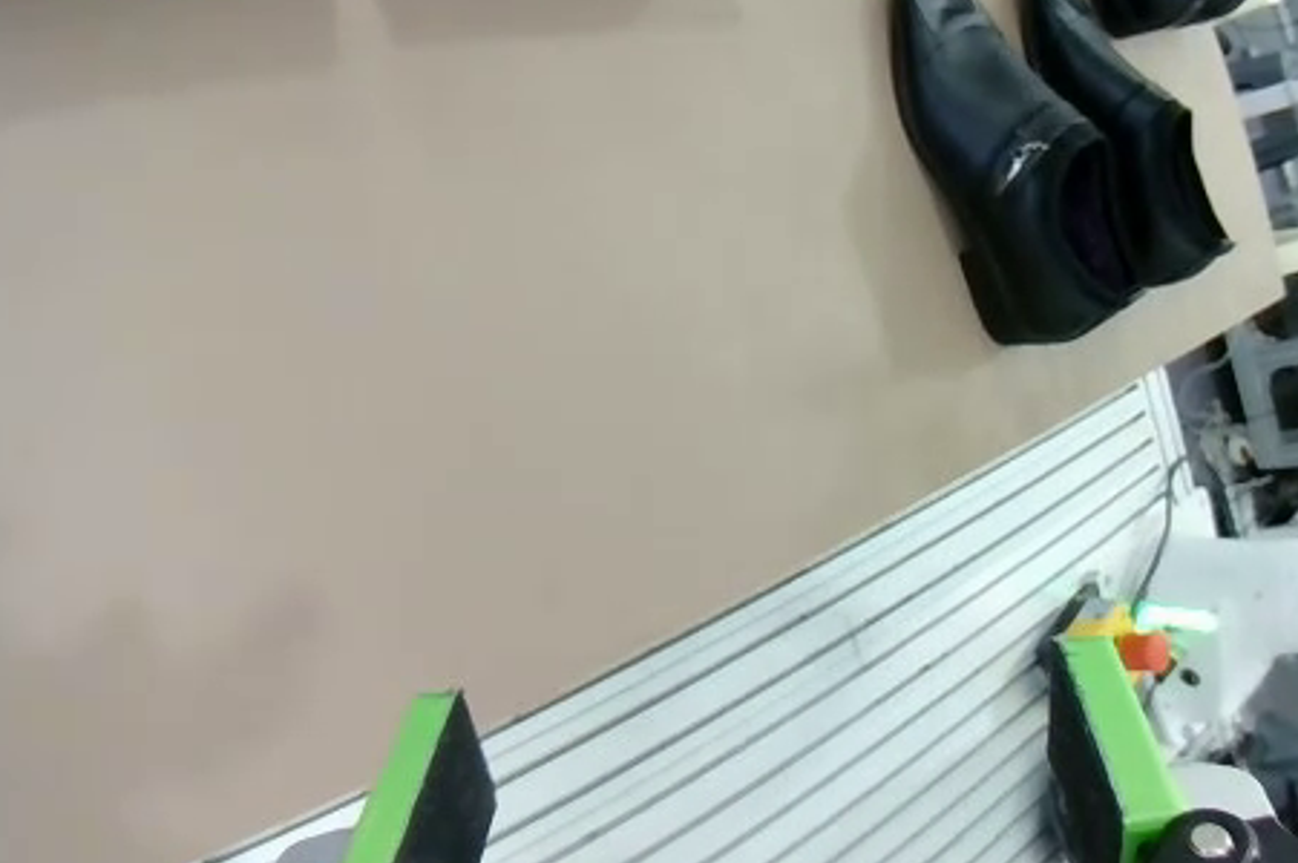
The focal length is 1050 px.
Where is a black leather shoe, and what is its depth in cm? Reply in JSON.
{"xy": [1023, 174], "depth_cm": 61.4}
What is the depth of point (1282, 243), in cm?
135.0
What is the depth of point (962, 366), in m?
0.658
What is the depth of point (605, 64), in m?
0.517
